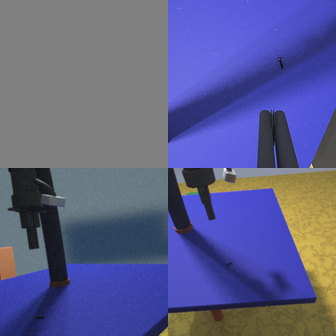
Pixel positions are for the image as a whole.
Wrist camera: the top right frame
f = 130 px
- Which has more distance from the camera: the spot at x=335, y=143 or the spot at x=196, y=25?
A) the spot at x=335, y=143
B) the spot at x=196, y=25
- A
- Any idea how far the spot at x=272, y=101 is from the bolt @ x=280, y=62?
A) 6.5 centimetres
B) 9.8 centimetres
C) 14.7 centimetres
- B
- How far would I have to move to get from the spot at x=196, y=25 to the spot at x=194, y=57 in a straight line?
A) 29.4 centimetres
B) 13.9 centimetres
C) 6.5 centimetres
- C
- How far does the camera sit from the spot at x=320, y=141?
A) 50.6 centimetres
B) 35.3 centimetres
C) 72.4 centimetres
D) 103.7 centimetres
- B
